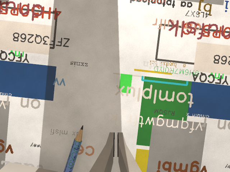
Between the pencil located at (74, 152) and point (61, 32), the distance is 14 cm.
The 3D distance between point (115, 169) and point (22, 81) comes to 16 cm.
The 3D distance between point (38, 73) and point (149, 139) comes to 16 cm.
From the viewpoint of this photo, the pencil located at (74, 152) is 16 cm away.
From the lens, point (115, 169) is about 17 cm away.
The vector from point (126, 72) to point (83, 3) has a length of 10 cm.
